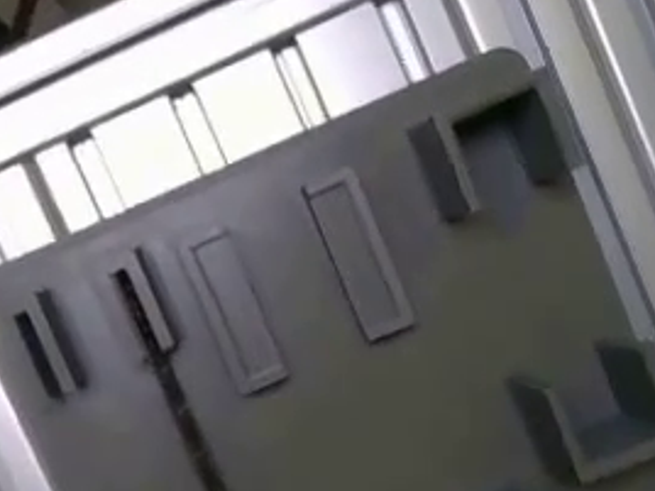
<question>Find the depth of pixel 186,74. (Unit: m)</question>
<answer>roughly 0.347 metres</answer>
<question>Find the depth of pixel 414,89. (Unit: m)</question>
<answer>roughly 0.349 metres</answer>
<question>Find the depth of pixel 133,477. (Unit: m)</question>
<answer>roughly 0.332 metres</answer>
